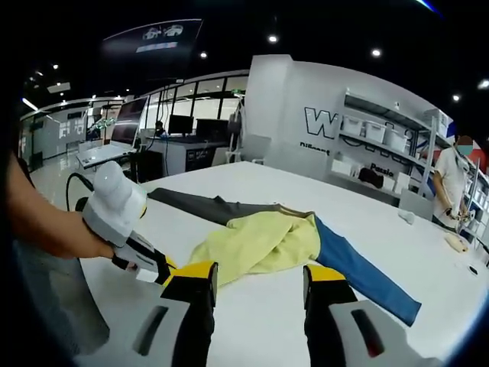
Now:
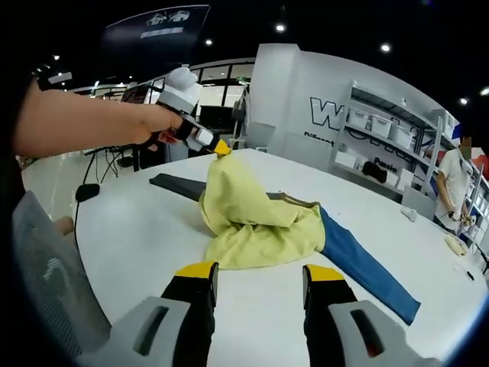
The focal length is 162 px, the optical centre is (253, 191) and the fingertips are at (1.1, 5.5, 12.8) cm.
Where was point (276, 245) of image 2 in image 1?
[271, 254]
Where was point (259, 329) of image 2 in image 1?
[256, 334]
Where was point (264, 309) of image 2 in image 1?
[260, 314]
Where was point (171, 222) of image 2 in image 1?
[169, 234]
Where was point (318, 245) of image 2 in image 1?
[312, 254]
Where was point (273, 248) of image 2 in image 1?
[267, 257]
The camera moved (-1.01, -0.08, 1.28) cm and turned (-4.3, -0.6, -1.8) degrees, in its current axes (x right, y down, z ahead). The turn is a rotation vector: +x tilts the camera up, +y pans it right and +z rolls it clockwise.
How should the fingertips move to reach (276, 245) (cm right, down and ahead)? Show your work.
Same point in image 1: (271, 254)
Lens distortion: small
Corrected for the turn = (271, 254) rotated by (4.3, 0.6, 1.8) degrees = (270, 241)
Shift in x = 270 - 276 = -6 px, too small to triangulate
Depth ≈ 30.8 cm
Right of the camera ≈ 4.7 cm
Down from the camera ≈ 10.6 cm
Offset = (right, down, depth) - fingertips = (4.7, 10.6, 30.8) - (1.1, 5.5, 12.8) = (3.6, 5.1, 18.0) cm
Would the fingertips close on that exact spot? no
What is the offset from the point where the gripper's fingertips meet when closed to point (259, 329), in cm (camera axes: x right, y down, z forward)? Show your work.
Same point in image 1: (256, 334)
Lens distortion: too large to triangulate
Depth ≈ 15.4 cm
Right of the camera ≈ 0.8 cm
Down from the camera ≈ 18.0 cm
Offset = (right, down, depth) - fingertips = (0.8, 18.0, 15.4) - (1.1, 5.5, 12.8) = (-0.3, 12.5, 2.6) cm
Would the fingertips close on that exact spot? no
